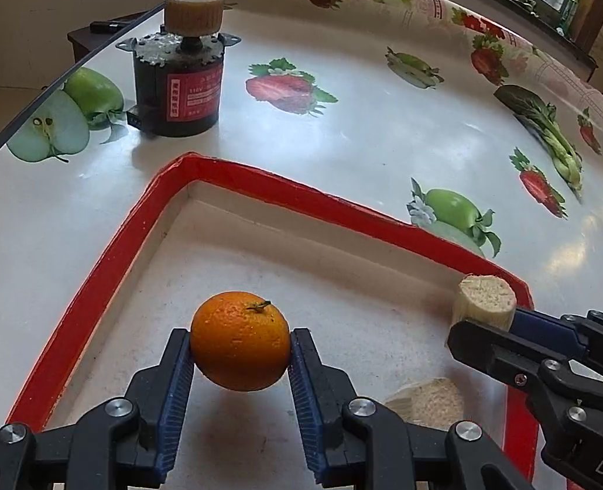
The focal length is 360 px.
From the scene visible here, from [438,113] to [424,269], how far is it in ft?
0.69

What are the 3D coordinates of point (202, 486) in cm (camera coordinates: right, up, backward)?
(-3.3, -9.1, -11.0)

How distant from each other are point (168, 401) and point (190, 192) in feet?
0.40

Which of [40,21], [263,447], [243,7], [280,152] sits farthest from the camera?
[40,21]

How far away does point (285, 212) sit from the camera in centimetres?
18.0

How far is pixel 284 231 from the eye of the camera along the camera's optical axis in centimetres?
18.5

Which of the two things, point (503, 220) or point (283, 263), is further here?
point (503, 220)

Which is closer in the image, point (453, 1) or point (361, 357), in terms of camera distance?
point (361, 357)

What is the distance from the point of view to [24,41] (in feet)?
3.50

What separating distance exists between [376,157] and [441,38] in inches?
12.58

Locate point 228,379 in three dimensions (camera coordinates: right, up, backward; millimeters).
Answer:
(-22, -42, -105)

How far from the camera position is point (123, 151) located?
0.20m

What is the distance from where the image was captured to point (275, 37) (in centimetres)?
34.0

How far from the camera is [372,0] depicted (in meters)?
0.34

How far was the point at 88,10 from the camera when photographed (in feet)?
3.32

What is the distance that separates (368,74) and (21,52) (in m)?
1.70

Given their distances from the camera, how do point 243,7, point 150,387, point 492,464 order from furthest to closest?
point 243,7
point 150,387
point 492,464

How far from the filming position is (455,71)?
1.375 feet

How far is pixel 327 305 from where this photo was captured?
0.554 feet

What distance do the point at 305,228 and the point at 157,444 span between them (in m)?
0.13

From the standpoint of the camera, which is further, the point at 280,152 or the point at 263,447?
the point at 280,152

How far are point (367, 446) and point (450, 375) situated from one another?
115 mm

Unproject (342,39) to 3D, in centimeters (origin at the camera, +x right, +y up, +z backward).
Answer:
(5.8, 24.2, -38.0)
